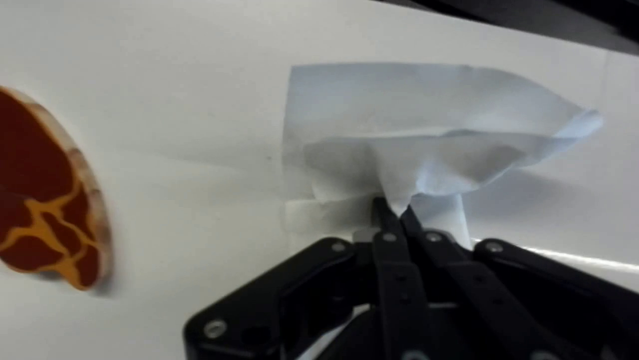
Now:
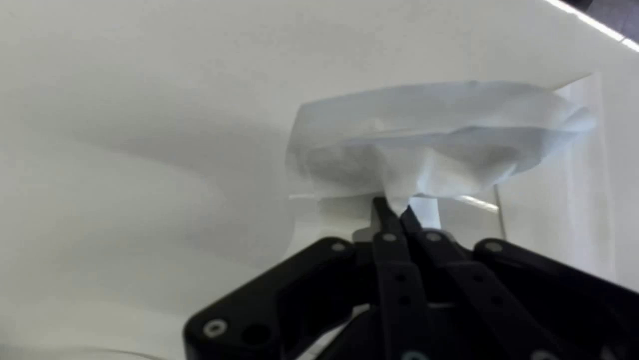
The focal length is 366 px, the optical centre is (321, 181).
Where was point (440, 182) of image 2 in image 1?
moved
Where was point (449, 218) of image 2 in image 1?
out of view
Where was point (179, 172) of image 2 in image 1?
hidden
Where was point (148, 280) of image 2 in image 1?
out of view
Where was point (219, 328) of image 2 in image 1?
on the gripper
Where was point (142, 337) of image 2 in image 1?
out of view
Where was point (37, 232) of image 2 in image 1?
out of view
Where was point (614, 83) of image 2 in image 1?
out of view
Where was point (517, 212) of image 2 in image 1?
out of view
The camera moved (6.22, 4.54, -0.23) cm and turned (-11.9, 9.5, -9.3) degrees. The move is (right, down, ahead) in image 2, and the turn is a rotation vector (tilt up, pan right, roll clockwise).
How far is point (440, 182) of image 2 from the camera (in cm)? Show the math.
Match in image 1: it moved, so can't triangulate
Depth by eye ≈ 16.3 cm
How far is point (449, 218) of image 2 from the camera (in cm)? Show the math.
Match in image 1: out of view, so can't triangulate
Depth by eye ≈ 23.9 cm
